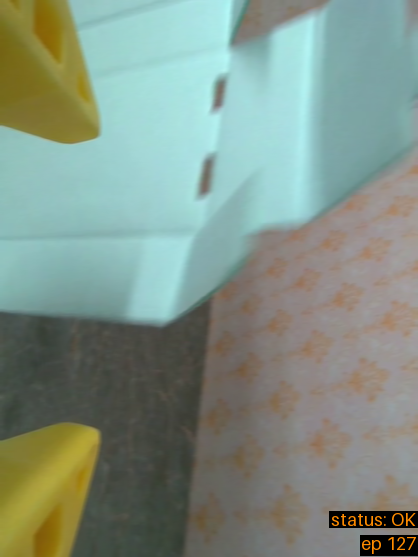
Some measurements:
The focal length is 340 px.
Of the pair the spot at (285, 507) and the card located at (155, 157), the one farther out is the spot at (285, 507).
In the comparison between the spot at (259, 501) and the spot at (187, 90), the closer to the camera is the spot at (187, 90).
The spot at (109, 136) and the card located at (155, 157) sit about 33 millimetres from each other.
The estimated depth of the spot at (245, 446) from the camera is 496 millimetres.
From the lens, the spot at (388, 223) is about 571 millimetres away.
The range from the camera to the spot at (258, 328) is 627 millimetres.
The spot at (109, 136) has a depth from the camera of 173 millimetres.
